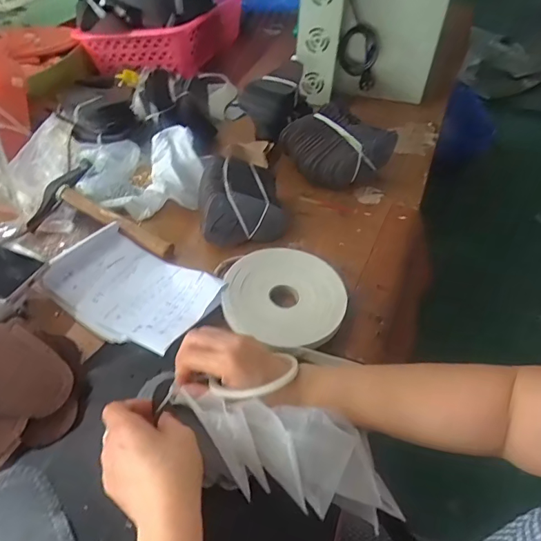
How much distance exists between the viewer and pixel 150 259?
0.646m

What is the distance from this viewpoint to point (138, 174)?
0.794 meters

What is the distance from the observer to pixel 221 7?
1111mm

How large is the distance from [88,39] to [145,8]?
0.526 feet

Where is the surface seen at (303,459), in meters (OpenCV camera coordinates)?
(0.030, 0.172, 0.403)

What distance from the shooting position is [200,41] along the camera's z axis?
3.975 feet

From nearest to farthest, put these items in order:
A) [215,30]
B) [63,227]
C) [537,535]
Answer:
[537,535]
[63,227]
[215,30]

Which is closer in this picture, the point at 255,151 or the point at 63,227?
the point at 63,227

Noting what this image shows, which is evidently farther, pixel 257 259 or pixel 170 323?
pixel 257 259

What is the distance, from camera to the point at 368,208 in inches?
29.69

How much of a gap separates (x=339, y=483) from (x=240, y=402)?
4.53 inches

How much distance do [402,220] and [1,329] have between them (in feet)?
1.907

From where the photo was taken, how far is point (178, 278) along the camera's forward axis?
61.7 cm

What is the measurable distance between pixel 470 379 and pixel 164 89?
2.299 ft

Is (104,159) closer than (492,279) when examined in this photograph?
Yes

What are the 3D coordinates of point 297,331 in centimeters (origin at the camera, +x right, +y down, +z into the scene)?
(3.4, 7.6, 55.1)

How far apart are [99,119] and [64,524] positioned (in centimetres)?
64.6

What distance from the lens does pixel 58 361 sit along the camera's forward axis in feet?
1.547

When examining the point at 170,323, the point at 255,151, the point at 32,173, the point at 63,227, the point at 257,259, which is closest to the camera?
the point at 170,323

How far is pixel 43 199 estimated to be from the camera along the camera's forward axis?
70.7cm

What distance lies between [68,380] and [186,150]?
1.316 ft

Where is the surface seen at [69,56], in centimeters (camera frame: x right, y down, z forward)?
(-47.4, -50.3, 104.6)

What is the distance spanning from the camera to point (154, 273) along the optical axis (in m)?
0.626
